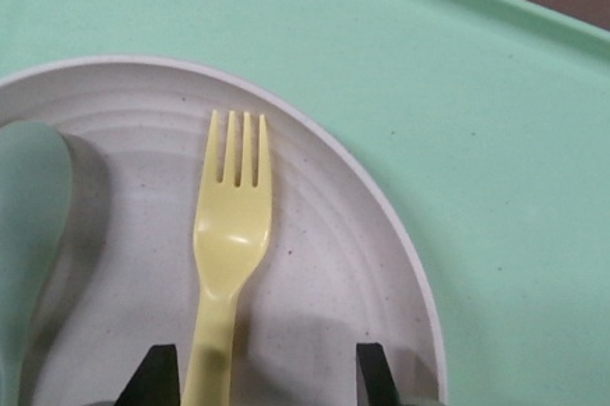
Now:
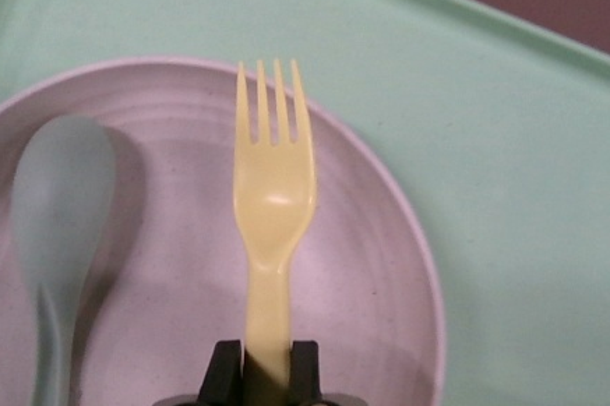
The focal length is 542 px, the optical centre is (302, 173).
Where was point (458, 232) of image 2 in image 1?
[470, 265]
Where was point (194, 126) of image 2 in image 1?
[167, 136]
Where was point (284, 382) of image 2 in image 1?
moved
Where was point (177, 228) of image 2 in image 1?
[146, 251]
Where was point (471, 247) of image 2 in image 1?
[485, 283]
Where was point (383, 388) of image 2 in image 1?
out of view
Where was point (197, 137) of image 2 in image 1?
[170, 149]
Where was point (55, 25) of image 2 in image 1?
[27, 27]
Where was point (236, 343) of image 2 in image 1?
on the gripper
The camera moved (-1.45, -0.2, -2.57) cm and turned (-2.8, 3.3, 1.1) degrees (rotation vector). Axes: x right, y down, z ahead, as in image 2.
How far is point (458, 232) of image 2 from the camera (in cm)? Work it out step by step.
Same point in image 1: (470, 265)
Lens distortion: small
Without the rotation = (470, 265) rotated by (2.8, -3.3, -1.1) degrees = (437, 234)
Shift in x = 437 - 458 = -21 px
Pixels from centre = 437 - 302 = 135 px
Depth = (focal length * move right - pixels from centre * move ahead) / shift = (542 * (-1.45) - 135 * (-2.57)) / (-21) = (-785.9 - (-346.95)) / (-21) = -438.95 / (-21) = 20.9 cm
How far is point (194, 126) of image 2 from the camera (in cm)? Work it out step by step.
Same point in image 1: (167, 136)
Lens distortion: small
Without the rotation = (167, 136) rotated by (2.8, -3.3, -1.1) degrees = (132, 111)
Shift in x = 132 - 194 = -62 px
Pixels from centre = 132 - 302 = -170 px
Depth = (focal length * move right - pixels from centre * move ahead) / shift = (542 * (-1.45) - (-170) * (-2.57)) / (-62) = (-785.9 - 436.9) / (-62) = -1222.8 / (-62) = 19.7 cm
